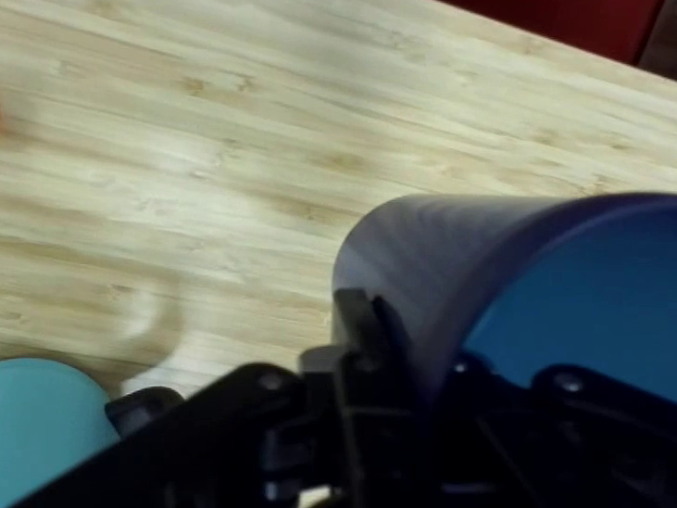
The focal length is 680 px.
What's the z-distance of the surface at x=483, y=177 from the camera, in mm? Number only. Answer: 335
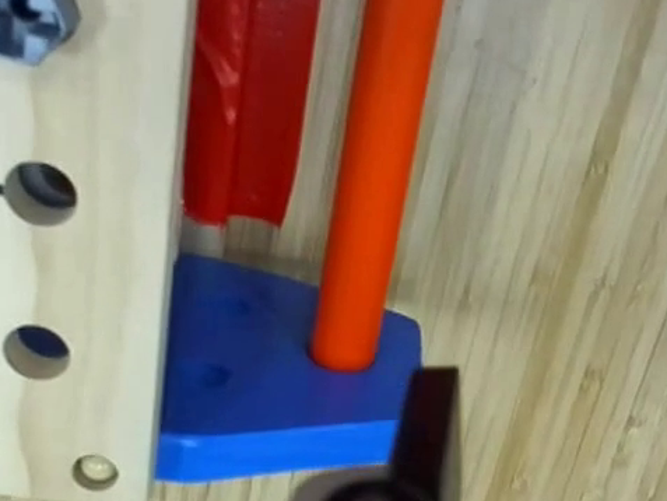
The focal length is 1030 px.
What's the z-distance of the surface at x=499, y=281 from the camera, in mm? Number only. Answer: 381
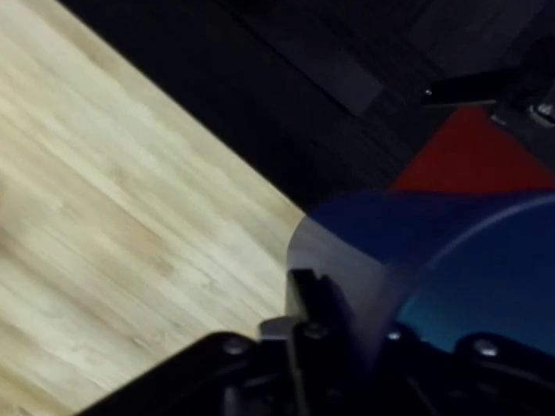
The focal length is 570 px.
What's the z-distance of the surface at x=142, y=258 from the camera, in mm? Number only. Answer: 259
